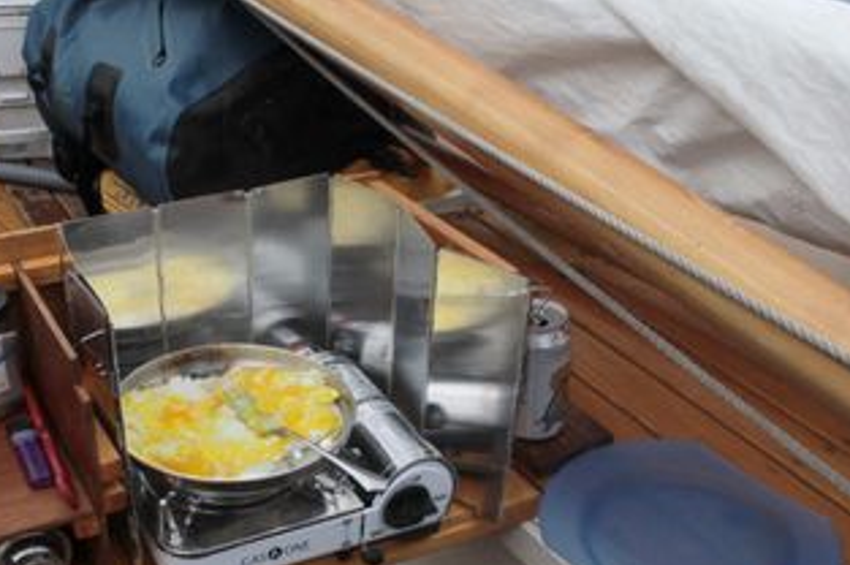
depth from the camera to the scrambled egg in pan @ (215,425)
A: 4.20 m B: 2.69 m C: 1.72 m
C: 1.72 m
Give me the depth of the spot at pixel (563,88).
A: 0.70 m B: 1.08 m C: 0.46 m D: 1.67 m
D: 1.67 m
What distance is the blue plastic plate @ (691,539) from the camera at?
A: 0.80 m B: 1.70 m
B: 1.70 m
